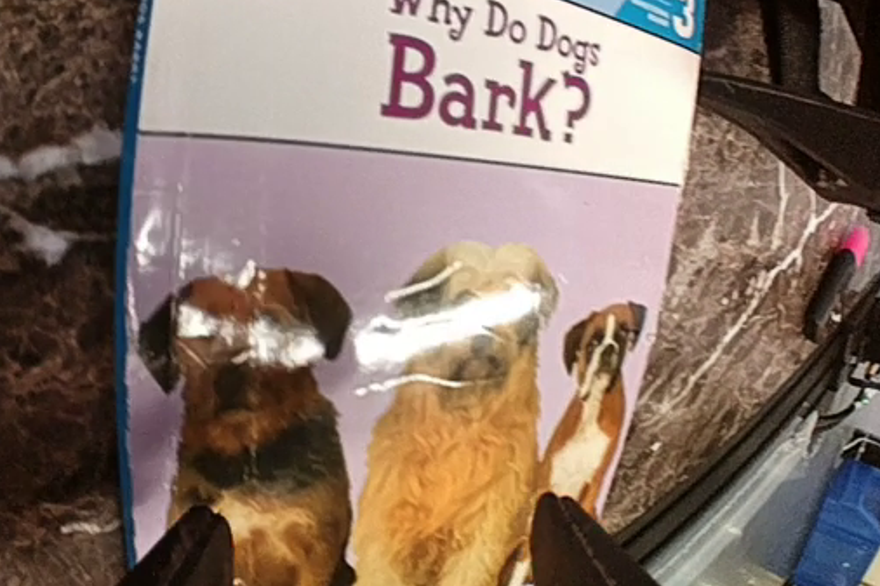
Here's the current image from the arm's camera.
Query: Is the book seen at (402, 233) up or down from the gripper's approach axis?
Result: up
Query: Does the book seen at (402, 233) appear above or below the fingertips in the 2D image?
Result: above
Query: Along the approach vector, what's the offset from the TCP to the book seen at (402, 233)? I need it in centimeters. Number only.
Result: 4.6
